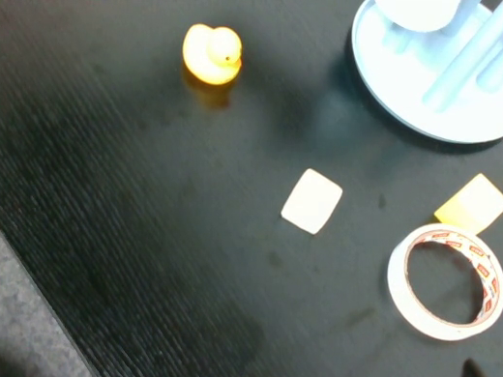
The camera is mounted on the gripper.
[request] Width across the tape roll seen at (x=446, y=279), please.
A) 0.053 metres B) 0.093 metres
[reply] B
